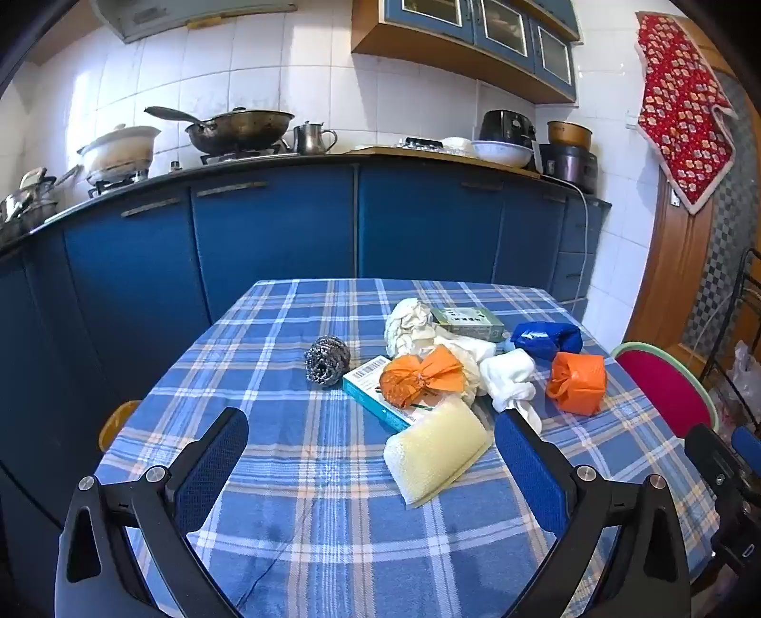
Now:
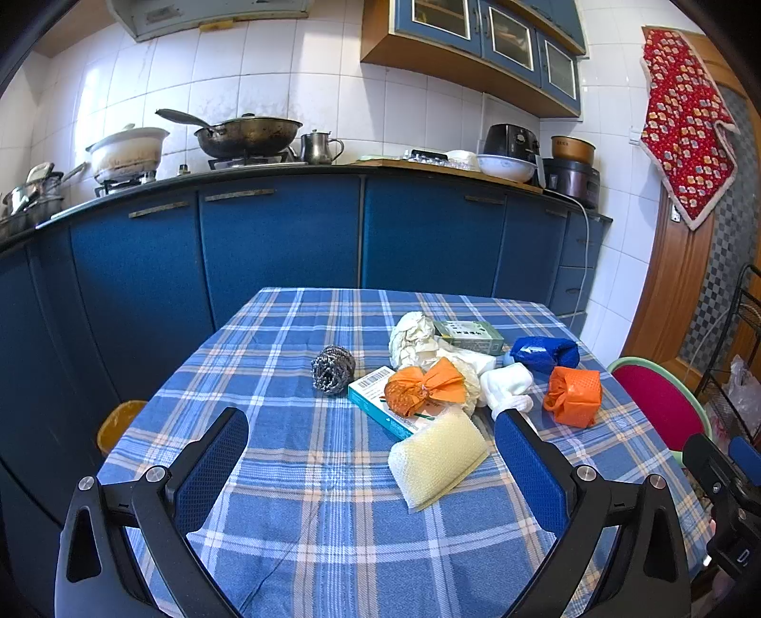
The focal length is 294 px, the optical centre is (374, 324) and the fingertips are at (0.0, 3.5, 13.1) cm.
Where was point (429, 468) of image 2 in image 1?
[427, 461]
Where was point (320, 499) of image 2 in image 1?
[314, 496]
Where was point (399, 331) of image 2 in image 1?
[394, 319]
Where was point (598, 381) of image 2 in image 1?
[602, 367]
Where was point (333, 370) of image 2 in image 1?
[327, 361]
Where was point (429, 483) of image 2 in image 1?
[427, 478]
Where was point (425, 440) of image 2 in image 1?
[422, 433]
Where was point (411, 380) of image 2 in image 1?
[407, 369]
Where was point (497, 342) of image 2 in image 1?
[497, 328]
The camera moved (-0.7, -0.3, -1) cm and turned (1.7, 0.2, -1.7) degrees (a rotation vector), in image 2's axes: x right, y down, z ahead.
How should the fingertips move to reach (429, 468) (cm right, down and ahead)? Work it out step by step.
Same point in image 1: (427, 461)
Lens distortion: too large to triangulate
Depth ~ 18.5 cm
Right of the camera ~ 3.9 cm
Down from the camera ~ 10.0 cm
From the fingertips = (right, down, depth) - fingertips = (3.9, 10.0, 18.5) - (0.0, 3.5, 13.1) = (3.9, 6.5, 5.4) cm
Between the fingers? no
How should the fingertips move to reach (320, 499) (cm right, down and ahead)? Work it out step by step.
Same point in image 1: (314, 496)
Lens distortion: too large to triangulate
Depth ~ 18.1 cm
Right of the camera ~ -3.8 cm
Down from the camera ~ 12.5 cm
From the fingertips = (right, down, depth) - fingertips = (-3.8, 12.5, 18.1) - (0.0, 3.5, 13.1) = (-3.8, 9.0, 5.0) cm
Between the fingers? no
